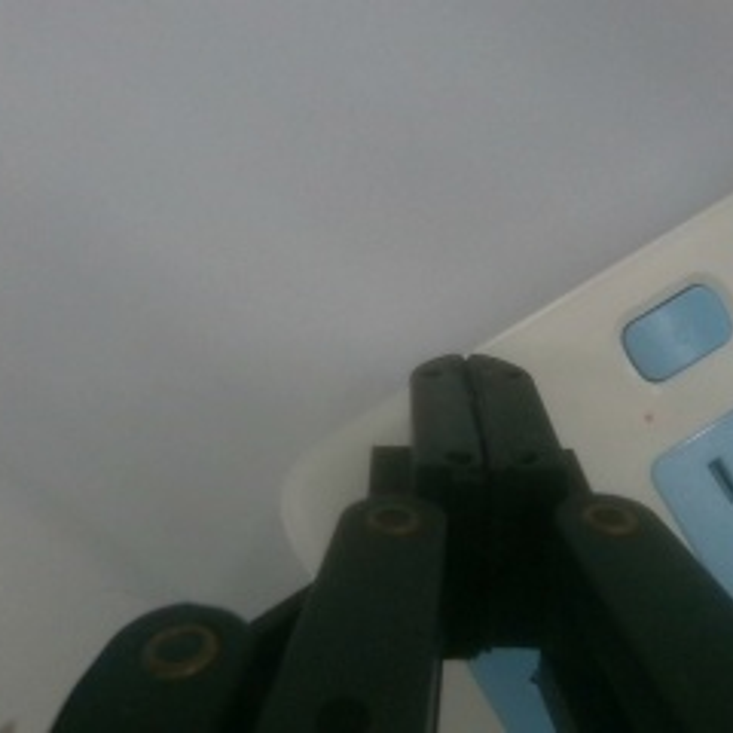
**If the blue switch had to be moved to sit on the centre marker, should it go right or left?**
Left

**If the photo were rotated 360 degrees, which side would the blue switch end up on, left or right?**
Right

